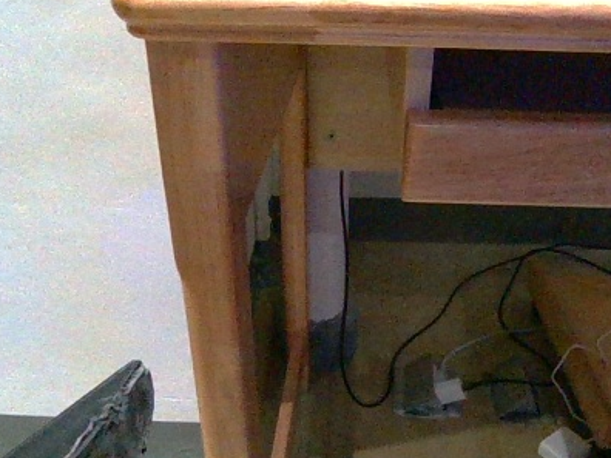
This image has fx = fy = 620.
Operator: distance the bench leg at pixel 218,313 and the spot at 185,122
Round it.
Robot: approx. 0.13 m
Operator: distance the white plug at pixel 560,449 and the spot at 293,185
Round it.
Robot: approx. 0.60 m
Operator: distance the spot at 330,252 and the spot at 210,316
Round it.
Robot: approx. 0.60 m
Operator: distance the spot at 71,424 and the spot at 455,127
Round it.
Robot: approx. 0.25 m
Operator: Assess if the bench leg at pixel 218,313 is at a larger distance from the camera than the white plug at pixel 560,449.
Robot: no
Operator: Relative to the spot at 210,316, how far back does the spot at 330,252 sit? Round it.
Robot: approx. 0.59 m
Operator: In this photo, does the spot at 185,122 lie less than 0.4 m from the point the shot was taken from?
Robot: yes
